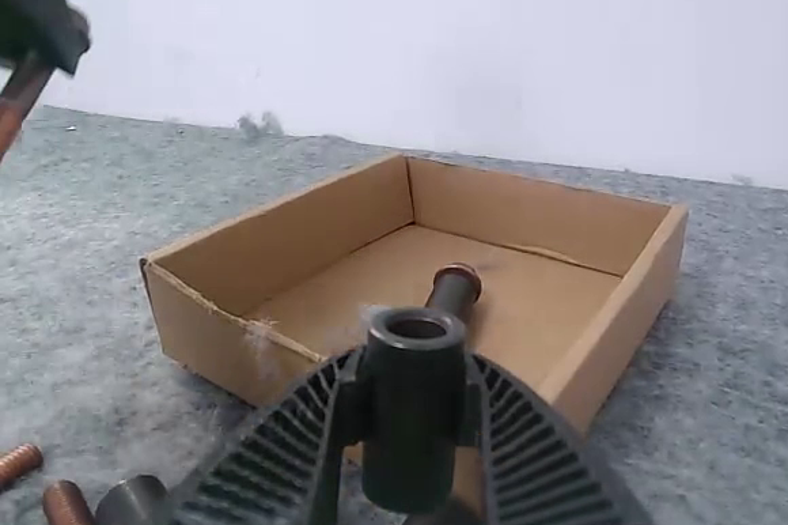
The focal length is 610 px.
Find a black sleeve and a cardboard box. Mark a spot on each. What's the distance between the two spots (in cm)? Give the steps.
Black sleeve: at (412, 435), depth: about 10.9 cm
Cardboard box: at (205, 308), depth: about 19.1 cm
Difference in the image plane: about 7.0 cm
Depth difference = 19.1 - 10.9 = 8.2 cm
Total distance = sqrt(difference in the image plane^2 + depth difference^2) = sqrt(7.0^2 + 8.2^2) = 10.8 cm
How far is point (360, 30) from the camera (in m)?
0.422
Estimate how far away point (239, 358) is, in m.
0.192
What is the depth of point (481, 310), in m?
0.254
